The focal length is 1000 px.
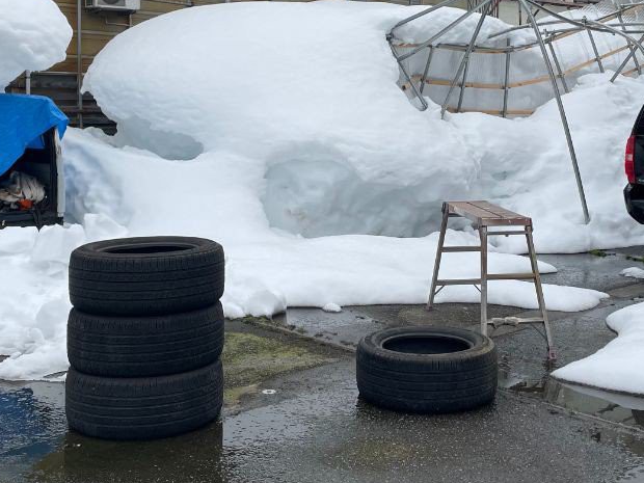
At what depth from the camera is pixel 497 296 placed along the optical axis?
27.3ft

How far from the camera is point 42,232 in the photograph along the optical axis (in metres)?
8.61

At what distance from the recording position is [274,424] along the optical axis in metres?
5.46

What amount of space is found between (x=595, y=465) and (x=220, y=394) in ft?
6.63

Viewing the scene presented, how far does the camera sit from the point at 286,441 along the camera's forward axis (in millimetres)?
5181

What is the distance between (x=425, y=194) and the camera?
11720 mm

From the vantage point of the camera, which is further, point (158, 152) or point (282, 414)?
point (158, 152)

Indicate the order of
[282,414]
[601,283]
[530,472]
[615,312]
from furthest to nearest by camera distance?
[601,283]
[615,312]
[282,414]
[530,472]

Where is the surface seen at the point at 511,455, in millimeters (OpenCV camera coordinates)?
(945, 1067, 4949)

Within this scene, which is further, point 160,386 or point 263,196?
point 263,196

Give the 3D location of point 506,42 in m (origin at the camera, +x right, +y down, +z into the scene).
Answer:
(2.72, -2.95, 14.65)

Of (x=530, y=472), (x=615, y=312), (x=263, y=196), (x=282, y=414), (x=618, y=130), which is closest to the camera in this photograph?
(x=530, y=472)

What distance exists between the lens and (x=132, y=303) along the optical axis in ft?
17.0

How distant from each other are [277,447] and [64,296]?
3.18 m

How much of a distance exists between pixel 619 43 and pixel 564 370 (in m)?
13.4

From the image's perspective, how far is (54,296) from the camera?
7.75 metres

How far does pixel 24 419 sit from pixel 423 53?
9421mm

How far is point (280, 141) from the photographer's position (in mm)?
11356

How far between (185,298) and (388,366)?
121cm

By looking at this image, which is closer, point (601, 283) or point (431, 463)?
point (431, 463)

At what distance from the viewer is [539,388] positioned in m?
6.05

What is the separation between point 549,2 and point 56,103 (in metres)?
16.0

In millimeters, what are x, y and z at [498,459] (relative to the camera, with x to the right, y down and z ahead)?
(868, 1075, 4894)
